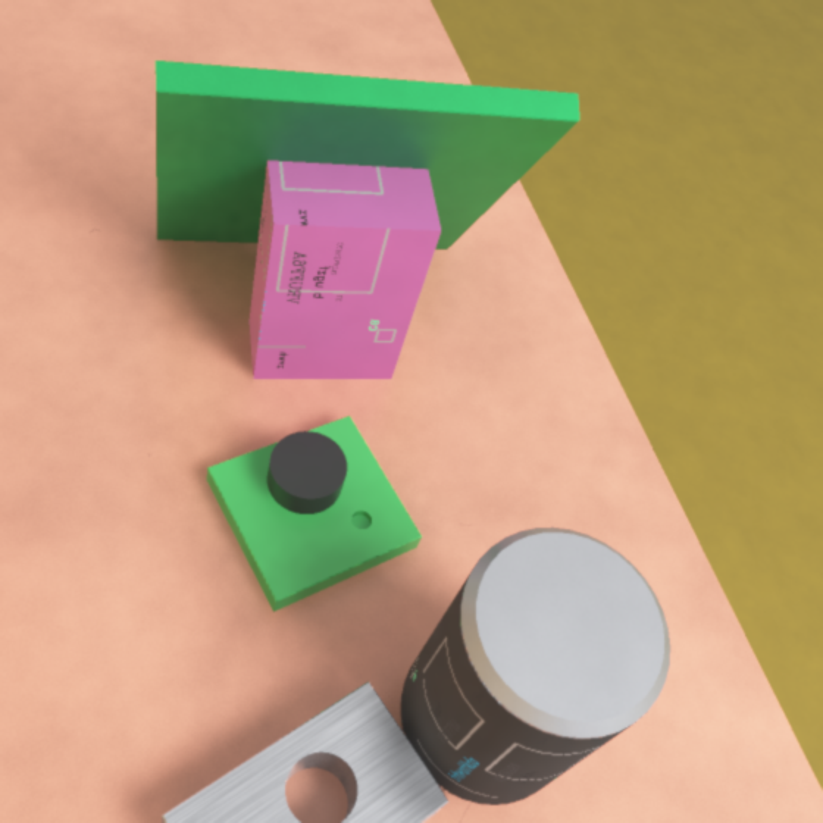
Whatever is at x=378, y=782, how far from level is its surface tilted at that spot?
0 degrees
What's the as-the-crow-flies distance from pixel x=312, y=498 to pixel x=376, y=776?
118 millimetres
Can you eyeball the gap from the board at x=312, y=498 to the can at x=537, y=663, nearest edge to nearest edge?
43 millimetres
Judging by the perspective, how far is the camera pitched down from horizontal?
55 degrees
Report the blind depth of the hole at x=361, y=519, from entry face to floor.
4 millimetres
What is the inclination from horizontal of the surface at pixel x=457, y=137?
64 degrees
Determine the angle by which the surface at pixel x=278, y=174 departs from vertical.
90 degrees
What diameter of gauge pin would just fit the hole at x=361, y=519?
9 millimetres
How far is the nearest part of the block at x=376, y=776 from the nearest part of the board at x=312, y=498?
50 millimetres
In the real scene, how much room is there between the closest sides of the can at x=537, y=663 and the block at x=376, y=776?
5 millimetres
